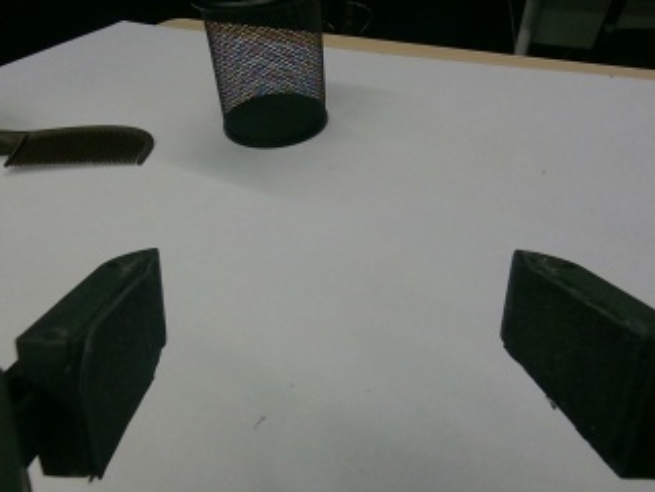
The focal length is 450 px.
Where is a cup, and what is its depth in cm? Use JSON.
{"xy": [263, 31], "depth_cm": 27.3}
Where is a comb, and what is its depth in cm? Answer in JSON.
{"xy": [105, 144], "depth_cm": 34.7}
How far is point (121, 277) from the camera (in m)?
0.08
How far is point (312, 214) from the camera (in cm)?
26.5
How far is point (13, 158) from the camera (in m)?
0.34
